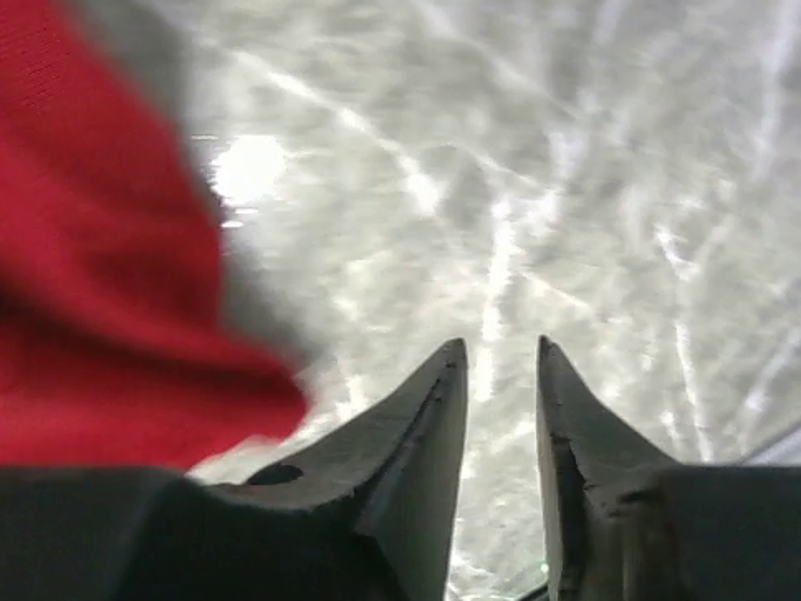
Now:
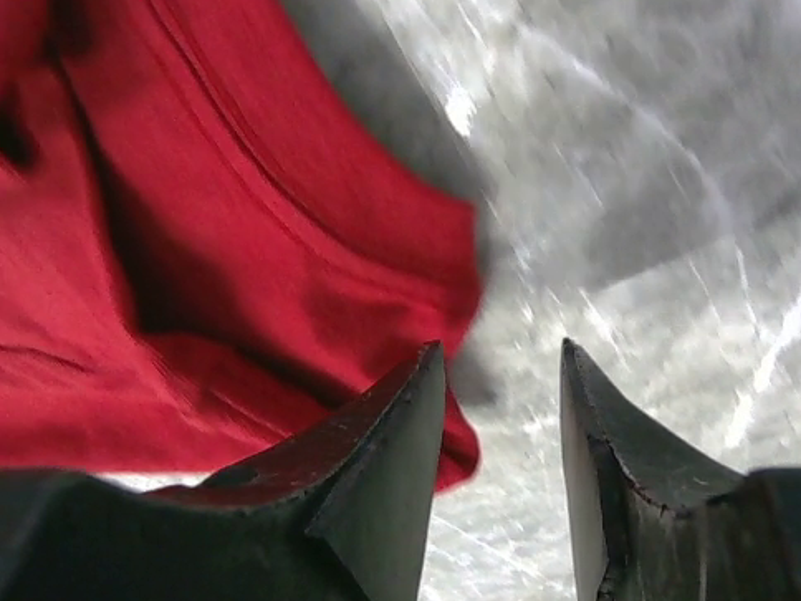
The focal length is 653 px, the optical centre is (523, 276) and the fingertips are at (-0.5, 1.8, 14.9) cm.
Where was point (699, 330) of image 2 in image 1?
[428, 295]
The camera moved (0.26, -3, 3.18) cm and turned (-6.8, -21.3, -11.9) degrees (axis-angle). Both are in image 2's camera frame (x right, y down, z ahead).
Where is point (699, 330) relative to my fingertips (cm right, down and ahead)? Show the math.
Match in image 1: (428, 295)
Lens distortion: small
Without the rotation = (428, 295) rotated by (6.8, 21.3, 11.9) degrees = (679, 222)
Parallax in y = 222 − 330 = -108 px
Pixels from centre = 222 − 276 = -54 px
Depth = (focal length × move down − pixels from centre × move ahead) / parallax = (653 × (-3) − (-54) × 3.18) / (-108) = (-1959 − (-171.72)) / (-108) = -1787.28 / (-108) = 16.5 cm
Right of the camera = (x − centre x) × depth / focal length = (699 − 523) × 16.5 / 653 = 4.4 cm
Down from the camera = (y − centre y) × depth / focal length = (330 − 276) × 16.5 / 653 = 1.4 cm
From the fingertips = (right, down, depth) − fingertips = (4.4, 1.4, 16.5) − (-0.5, 1.8, 14.9) = (4.9, -0.4, 1.6) cm
Is that point where the fingertips would close? maybe
